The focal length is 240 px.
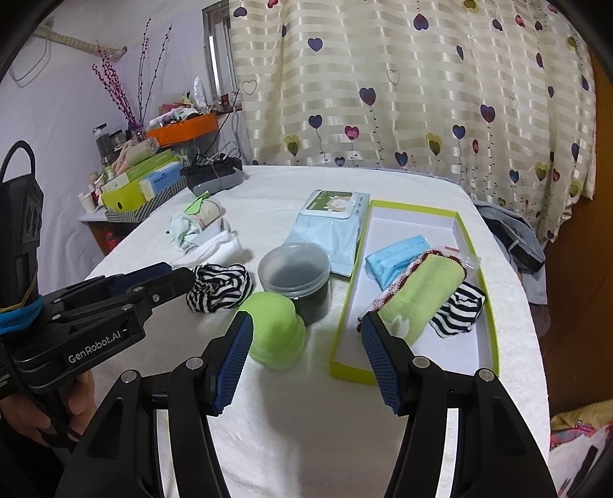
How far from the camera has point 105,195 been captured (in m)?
0.529

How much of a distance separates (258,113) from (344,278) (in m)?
0.614

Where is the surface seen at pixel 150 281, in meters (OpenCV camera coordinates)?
(-0.101, 0.016, 0.130)

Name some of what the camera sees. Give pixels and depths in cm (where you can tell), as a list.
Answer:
- blue face mask (395, 260): 24.8 cm
- clear plastic jar (295, 279)

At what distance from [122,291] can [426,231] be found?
0.393 metres

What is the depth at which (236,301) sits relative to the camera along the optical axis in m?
0.261

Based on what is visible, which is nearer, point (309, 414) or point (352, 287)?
point (309, 414)

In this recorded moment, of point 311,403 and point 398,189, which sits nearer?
point 311,403

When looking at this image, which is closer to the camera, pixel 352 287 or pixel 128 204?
pixel 352 287

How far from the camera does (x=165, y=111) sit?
0.690 meters

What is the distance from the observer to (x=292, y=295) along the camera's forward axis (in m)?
0.203

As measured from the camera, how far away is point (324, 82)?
580mm

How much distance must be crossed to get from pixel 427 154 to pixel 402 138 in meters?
0.118

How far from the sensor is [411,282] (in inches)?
7.85

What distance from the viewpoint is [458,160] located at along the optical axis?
0.604m

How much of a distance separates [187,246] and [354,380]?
1.065 feet

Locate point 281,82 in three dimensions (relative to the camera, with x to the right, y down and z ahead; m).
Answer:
(-0.073, -0.550, 0.595)

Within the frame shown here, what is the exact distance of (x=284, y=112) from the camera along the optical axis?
2.152 feet
